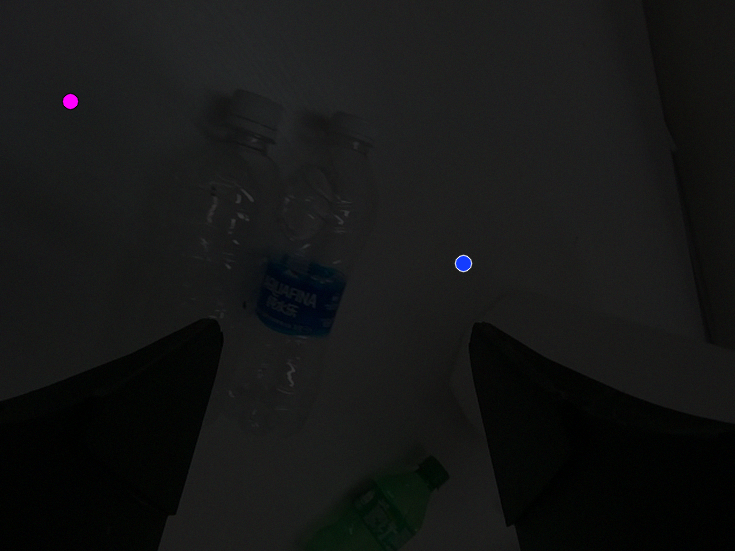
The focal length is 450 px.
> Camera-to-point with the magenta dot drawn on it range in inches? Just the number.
9.8
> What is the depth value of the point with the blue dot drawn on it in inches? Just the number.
16.9
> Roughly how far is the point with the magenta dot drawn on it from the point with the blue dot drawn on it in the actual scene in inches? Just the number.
12.9
